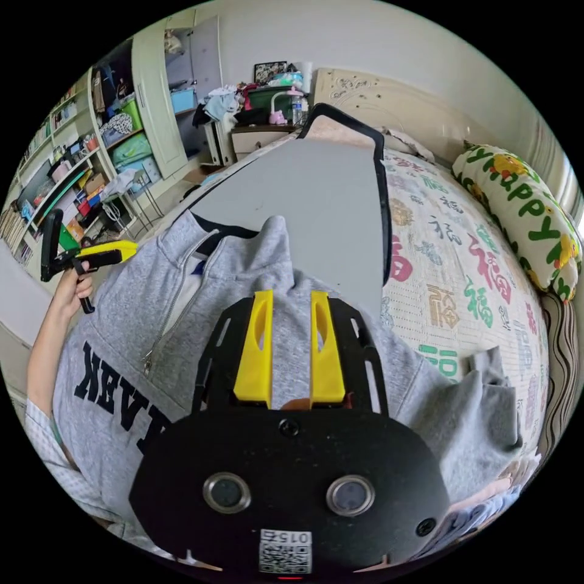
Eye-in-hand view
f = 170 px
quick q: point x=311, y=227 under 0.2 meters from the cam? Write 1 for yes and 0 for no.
0
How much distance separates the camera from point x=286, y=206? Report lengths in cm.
36.8 centimeters.
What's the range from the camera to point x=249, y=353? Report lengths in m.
0.075 meters.
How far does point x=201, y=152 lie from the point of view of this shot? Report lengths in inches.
67.2 inches.
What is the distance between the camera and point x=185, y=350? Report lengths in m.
0.199 meters.
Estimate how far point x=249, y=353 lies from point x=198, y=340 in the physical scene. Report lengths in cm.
17.2 centimeters.
